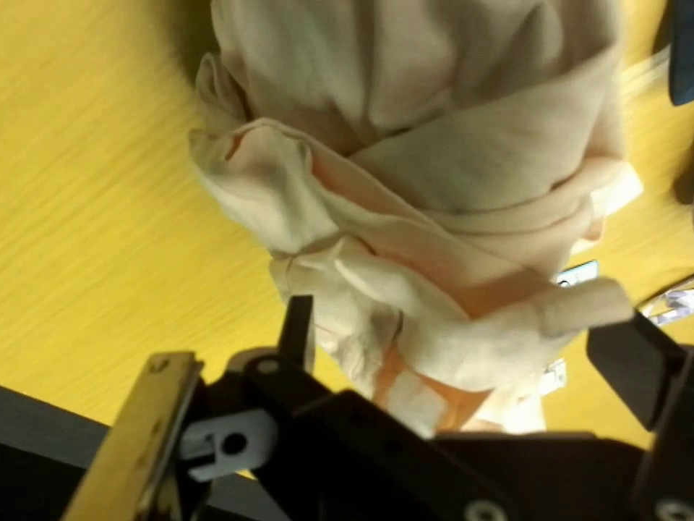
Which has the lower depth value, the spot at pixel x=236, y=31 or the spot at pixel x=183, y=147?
The spot at pixel x=236, y=31
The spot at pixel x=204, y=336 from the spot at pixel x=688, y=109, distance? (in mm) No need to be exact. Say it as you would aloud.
Two hundred ninety-six millimetres
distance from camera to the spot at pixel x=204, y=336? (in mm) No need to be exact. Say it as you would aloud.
Three hundred thirty millimetres
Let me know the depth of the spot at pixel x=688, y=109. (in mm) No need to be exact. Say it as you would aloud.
Two hundred sixty-four millimetres
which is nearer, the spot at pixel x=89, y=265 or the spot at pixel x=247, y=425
The spot at pixel x=247, y=425
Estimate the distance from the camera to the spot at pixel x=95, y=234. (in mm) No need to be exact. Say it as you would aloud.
Two hundred sixty-five millimetres
